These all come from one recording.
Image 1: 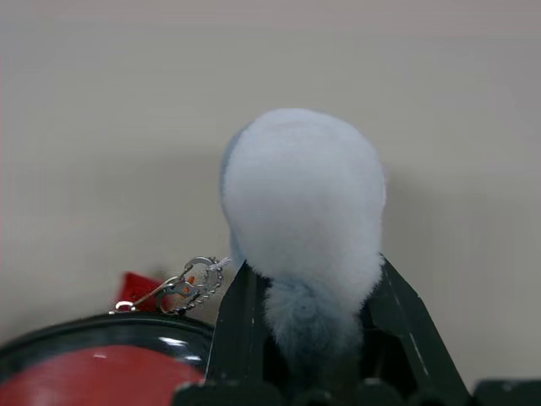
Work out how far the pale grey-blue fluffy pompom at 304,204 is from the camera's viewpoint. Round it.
roughly 0.06m
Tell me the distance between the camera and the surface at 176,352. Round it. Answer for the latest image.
roughly 0.11m
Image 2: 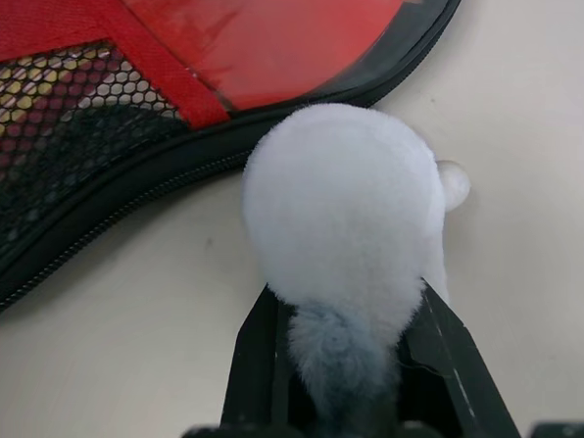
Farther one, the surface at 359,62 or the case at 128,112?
the surface at 359,62
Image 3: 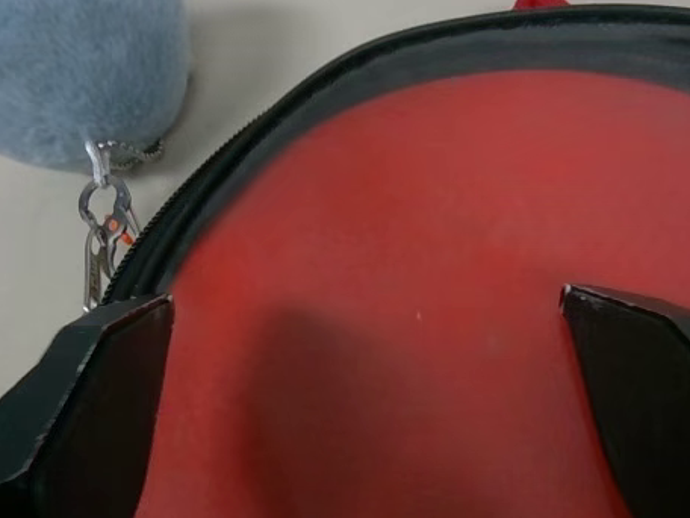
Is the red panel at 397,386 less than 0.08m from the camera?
no
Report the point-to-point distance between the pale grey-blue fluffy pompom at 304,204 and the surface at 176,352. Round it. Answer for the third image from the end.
roughly 0.08m
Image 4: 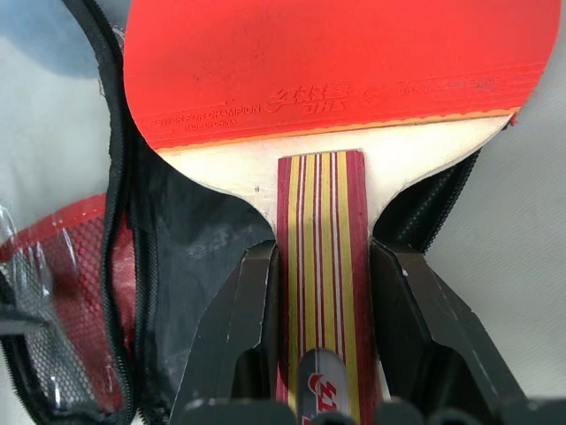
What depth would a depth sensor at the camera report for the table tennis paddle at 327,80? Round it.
roughly 0.10m
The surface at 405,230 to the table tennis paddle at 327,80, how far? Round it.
roughly 0.05m
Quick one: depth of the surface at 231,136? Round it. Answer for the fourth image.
roughly 0.11m
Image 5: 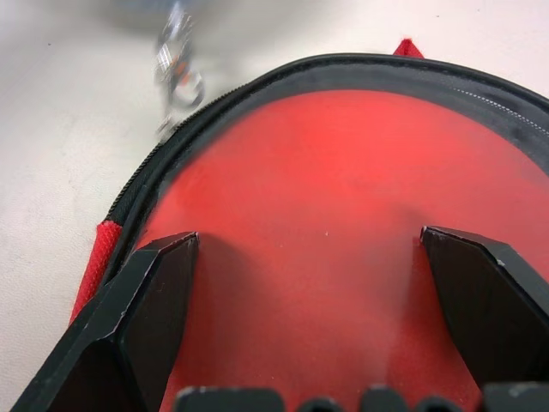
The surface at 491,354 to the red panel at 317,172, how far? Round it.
roughly 0.07m
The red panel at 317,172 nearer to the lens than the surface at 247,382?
no
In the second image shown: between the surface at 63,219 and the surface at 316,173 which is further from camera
the surface at 63,219
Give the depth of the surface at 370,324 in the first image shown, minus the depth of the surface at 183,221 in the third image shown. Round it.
-0.05m
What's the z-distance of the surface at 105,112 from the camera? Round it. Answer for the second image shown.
roughly 0.11m
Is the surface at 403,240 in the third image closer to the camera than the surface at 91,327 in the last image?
no
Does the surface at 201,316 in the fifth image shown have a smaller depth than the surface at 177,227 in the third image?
yes
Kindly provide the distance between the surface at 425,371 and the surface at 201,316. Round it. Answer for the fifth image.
roughly 0.06m
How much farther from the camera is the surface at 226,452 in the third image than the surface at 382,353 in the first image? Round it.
0.03m
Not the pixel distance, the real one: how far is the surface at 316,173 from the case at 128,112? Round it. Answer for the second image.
roughly 0.07m
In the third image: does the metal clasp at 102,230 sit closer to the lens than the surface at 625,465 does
no
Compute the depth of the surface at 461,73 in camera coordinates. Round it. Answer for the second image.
roughly 0.15m
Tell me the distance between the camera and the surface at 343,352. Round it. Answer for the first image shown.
roughly 0.06m
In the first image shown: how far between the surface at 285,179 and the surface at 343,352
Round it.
roughly 0.03m
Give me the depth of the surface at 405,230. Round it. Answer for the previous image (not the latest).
roughly 0.11m
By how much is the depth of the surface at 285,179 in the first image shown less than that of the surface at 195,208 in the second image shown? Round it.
0.06m
